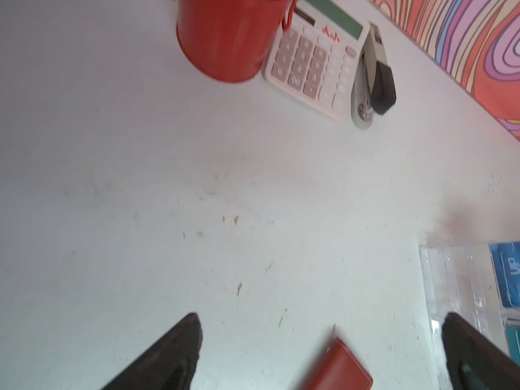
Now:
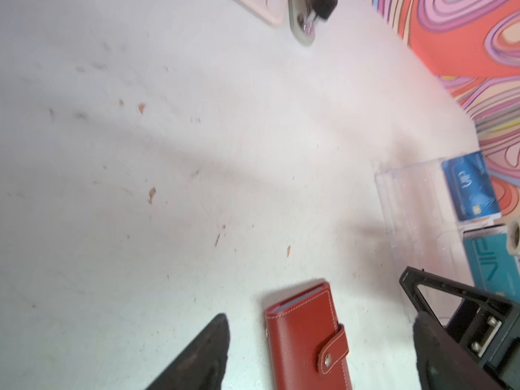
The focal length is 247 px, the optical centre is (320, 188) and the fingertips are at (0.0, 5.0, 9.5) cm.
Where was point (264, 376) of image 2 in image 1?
out of view
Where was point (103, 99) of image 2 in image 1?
[212, 218]
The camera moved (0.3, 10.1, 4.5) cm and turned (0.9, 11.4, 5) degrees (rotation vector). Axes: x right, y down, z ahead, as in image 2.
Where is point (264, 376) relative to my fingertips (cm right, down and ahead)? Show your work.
Match in image 1: out of view, so can't triangulate
Estimated depth ≈ 19.9 cm
Right of the camera ≈ -4.5 cm
Down from the camera ≈ 14.2 cm
Offset = (right, down, depth) - fingertips = (-4.5, 14.2, 19.9) - (0.0, 5.0, 9.5) = (-4.5, 9.2, 10.4) cm
Between the fingers? no
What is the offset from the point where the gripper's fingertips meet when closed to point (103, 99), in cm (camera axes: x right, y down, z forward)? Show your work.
Match in image 1: (212, 218)
Lens distortion: small
Corrected for the turn = (212, 218) rotated by (-0.9, -11.4, -5) degrees = (150, 238)
Shift in y = 238 - 99 = 139 px
Pixels from centre = 238 - 188 = 50 px
Depth = (focal length * move down - pixels from centre * move ahead) / shift = (247 * 10.1 - 50 * 4.5) / 139 = (2494.7 - 225) / 139 = 2269.7 / 139 = 16.3 cm
Right of the camera ≈ -14.4 cm
Down from the camera ≈ -5.5 cm
Offset = (right, down, depth) - fingertips = (-14.4, -5.5, 16.3) - (0.0, 5.0, 9.5) = (-14.4, -10.5, 6.8) cm
Between the fingers? no
